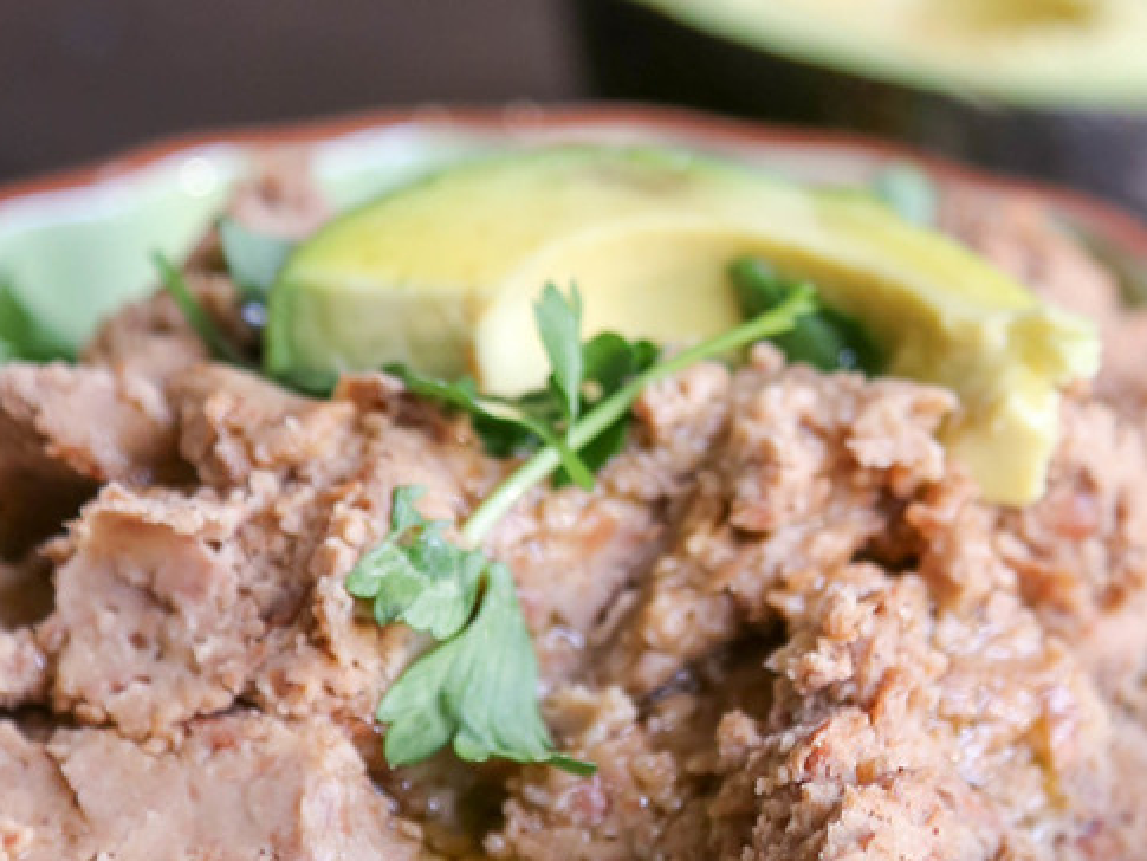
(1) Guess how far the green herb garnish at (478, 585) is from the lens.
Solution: It's roughly 29.0 cm from the lens.
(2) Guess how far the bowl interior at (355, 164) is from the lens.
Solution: It's roughly 36.6 cm from the lens.
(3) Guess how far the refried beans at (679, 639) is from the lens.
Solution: It's roughly 29.6 cm from the lens.
